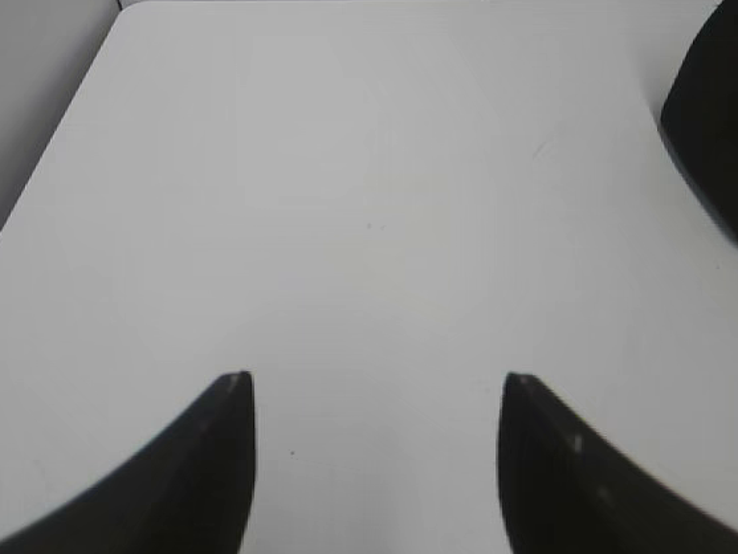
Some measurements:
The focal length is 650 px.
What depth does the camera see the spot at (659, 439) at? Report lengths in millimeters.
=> Approximately 348 mm.
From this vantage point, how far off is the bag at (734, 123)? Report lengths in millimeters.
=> Approximately 426 mm.
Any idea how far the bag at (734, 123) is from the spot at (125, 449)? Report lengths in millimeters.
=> Approximately 421 mm.
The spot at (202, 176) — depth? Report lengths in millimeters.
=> Approximately 491 mm.
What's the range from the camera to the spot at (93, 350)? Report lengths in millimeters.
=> Approximately 388 mm.
